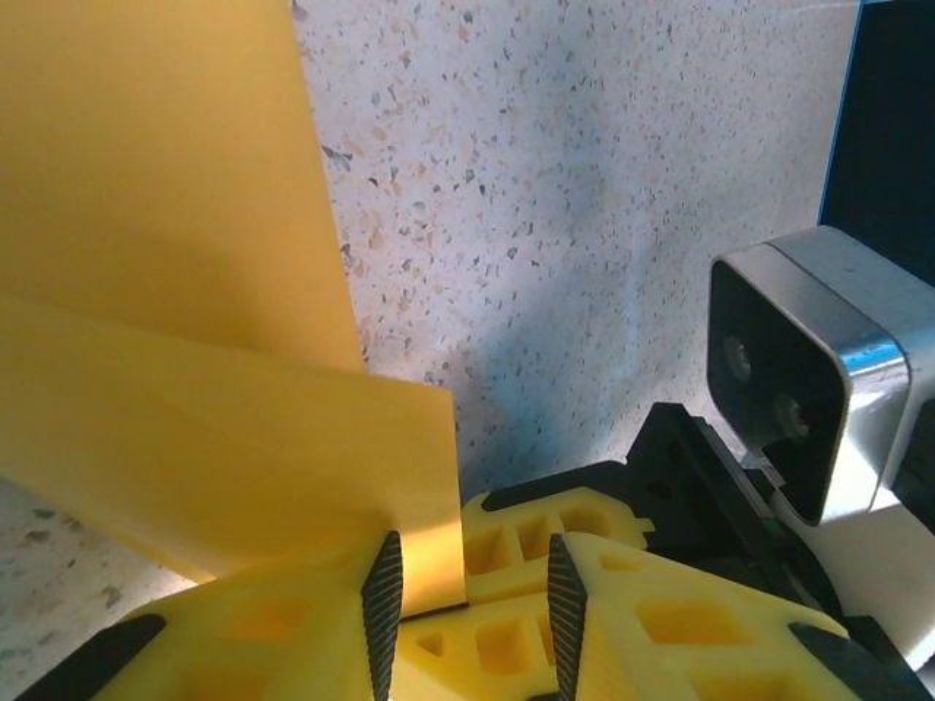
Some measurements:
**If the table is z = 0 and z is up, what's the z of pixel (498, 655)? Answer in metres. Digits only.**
0.034

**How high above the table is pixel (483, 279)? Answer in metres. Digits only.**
0.000

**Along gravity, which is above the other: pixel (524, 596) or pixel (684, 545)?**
pixel (684, 545)

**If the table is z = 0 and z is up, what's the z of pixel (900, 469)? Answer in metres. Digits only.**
0.089

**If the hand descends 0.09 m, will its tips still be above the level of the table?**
no

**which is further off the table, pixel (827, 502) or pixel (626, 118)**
pixel (827, 502)

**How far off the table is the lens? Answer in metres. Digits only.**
0.085

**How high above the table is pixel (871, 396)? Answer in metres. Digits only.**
0.083

